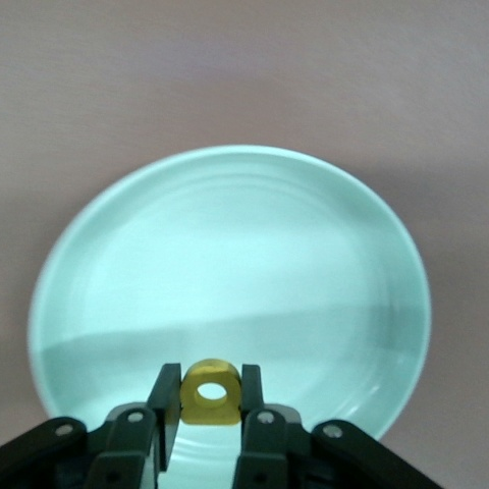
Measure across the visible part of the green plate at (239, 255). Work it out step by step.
Physical span ≈ 18.9 cm
Opposite edges: (38, 283), (428, 294)
Span in the image = sqrt((428 - 38)^2 + (294 - 283)^2) = 390 px
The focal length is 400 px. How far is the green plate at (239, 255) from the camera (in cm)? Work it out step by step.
Distance from the camera = focal length * physical span / span in the image = 400 * 18.9 / 390 = 19.4 cm
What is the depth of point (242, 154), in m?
0.179
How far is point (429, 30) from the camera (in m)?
0.193
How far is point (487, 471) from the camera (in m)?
0.272
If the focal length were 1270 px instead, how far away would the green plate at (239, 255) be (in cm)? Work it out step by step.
Distance from the camera = focal length * physical span / span in the image = 1270 * 18.9 / 390 = 61.5 cm
